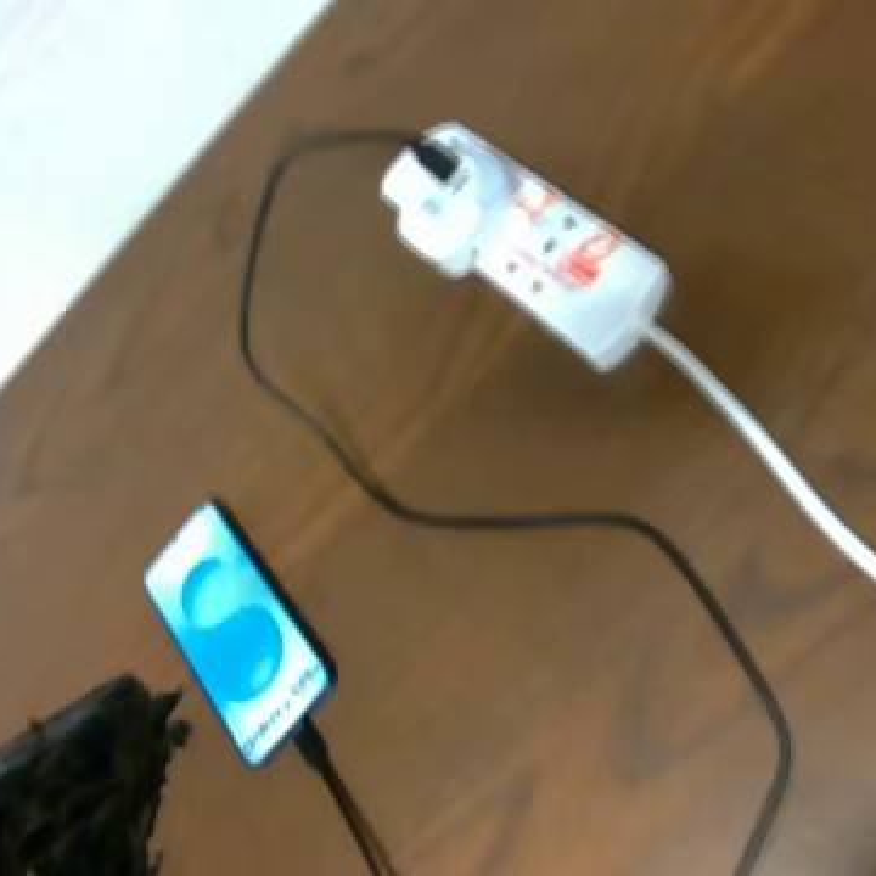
### If the white adapter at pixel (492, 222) is tapped gently on its right side as the camera sees it, so it shifts a bit, are the phone and the white adapter closer together or further apart afterwards?
(1) further apart
(2) closer together
(2) closer together

### To slide the phone away from the white adapter, which way do I push it, left or right, from the camera's view?
(1) right
(2) left
(2) left

